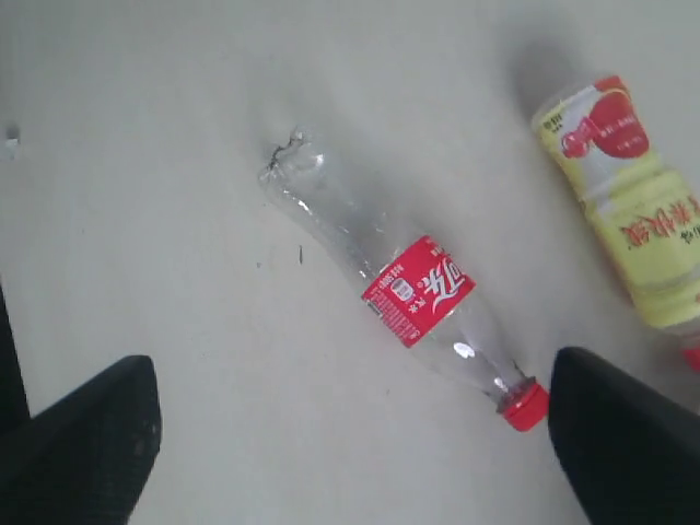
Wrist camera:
Q1. What's the z-distance of the spot at (x=310, y=456) from the camera? [centimeters] Answer in a sentence.
A1. The spot at (x=310, y=456) appears at a camera distance of 37.0 cm.

Q2. How far away from the viewer does the spot at (x=389, y=246) sit? [centimeters] Answer in a sentence.
A2. The spot at (x=389, y=246) lies at roughly 40.0 cm from the camera.

Q3. How far is the spot at (x=66, y=167) from me, looking through this camera? [centimeters] Answer in a sentence.
A3. The spot at (x=66, y=167) has a depth from the camera of 42.2 cm.

Q4. At what distance from the camera does the spot at (x=327, y=428) appear? [centimeters] Answer in a sentence.
A4. The estimated depth of the spot at (x=327, y=428) from the camera is 37.3 cm.

Q5. How far is the spot at (x=445, y=138) from where the picture was taken? [centimeters] Answer in a sentence.
A5. The distance from the camera to the spot at (x=445, y=138) is 41.8 cm.

